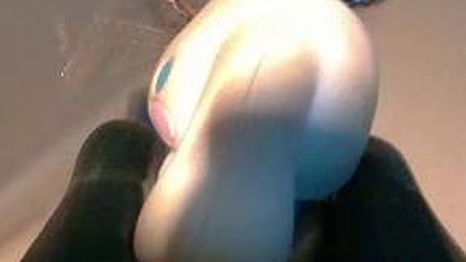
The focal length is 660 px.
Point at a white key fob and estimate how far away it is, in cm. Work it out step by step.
Position in the image: (258, 118)
Endpoints: (157, 67), (340, 187)
Apparent size = √((340 - 157)² + (187 - 67)²) = 219 px
Physical size ≈ 2.5 cm
Depth = focal length · physical size / apparent size = 660 · 2.5 / 219 = 7.5 cm
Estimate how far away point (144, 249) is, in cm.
6.8
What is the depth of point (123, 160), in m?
0.083
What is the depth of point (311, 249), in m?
0.079
